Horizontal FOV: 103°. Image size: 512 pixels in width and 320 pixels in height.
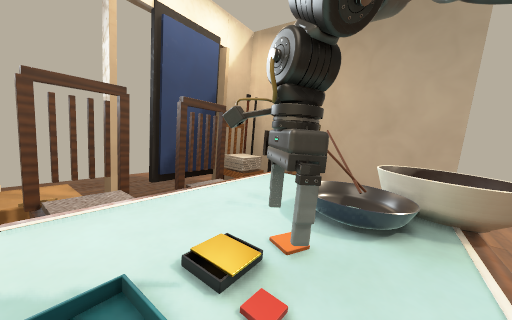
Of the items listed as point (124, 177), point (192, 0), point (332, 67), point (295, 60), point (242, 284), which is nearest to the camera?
point (295, 60)

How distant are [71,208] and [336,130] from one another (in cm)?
274.9

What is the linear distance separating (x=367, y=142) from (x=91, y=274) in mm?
2807

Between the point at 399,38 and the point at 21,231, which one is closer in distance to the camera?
the point at 21,231

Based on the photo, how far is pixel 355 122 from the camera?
2.624 m

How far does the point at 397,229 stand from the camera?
2.191ft

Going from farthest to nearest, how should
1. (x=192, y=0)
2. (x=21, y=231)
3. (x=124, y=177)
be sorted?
(x=192, y=0) → (x=124, y=177) → (x=21, y=231)

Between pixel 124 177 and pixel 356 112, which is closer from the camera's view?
pixel 124 177

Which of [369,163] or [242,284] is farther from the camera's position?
[369,163]

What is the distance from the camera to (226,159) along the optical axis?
8.766ft

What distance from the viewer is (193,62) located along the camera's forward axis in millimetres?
2541

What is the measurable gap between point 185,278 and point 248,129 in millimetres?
3368

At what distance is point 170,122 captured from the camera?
2411 millimetres

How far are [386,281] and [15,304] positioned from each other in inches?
24.60

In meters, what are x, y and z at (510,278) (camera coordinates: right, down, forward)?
(0.588, 0.274, 0.469)

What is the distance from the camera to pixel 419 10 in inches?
86.36

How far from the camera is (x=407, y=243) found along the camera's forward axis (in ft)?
1.896

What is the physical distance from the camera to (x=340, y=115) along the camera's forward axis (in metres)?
2.726

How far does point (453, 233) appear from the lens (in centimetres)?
67.4

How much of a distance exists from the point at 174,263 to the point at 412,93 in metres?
2.832

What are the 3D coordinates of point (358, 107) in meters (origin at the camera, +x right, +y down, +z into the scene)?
(1.309, -0.671, 2.594)

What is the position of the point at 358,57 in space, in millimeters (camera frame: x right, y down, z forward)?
(1293, -1293, 2561)

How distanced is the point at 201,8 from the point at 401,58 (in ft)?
8.191
